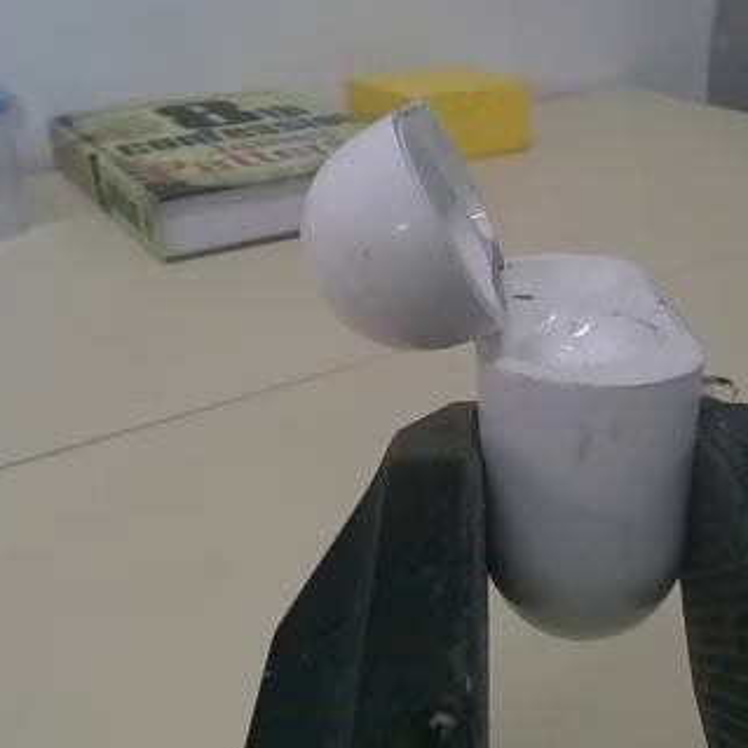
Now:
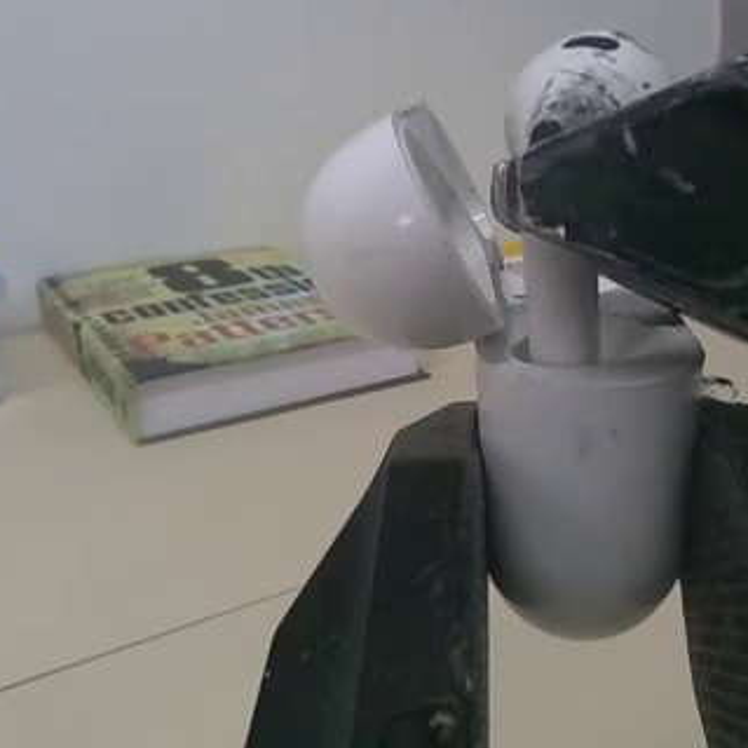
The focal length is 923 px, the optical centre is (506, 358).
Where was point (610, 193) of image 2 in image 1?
moved
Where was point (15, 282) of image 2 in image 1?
[32, 114]
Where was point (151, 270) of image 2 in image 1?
[158, 111]
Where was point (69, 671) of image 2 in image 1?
[122, 435]
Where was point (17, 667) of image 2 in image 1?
[75, 432]
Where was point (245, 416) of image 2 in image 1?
[262, 239]
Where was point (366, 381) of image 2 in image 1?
hidden
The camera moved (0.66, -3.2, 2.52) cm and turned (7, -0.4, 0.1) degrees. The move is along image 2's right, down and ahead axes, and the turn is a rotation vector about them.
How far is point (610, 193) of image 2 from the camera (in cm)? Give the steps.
In image 1: it moved, so can't triangulate
Depth by eye ≈ 6.5 cm
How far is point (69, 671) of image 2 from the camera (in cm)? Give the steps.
In image 1: (122, 435)
Lens distortion: small
With the camera's turn undone = (122, 435) rotated by (-7, 0.4, -0.1) degrees = (123, 551)
Shift in y = 551 - 671 = -120 px
Pixels from centre = 551 - 358 = 193 px
Depth = (focal length * move down - pixels from centre * move ahead) / shift = (923 * (-3.2) - 193 * 2.52) / (-120) = (-2953.6 - 486.36) / (-120) = -3439.96 / (-120) = 28.7 cm
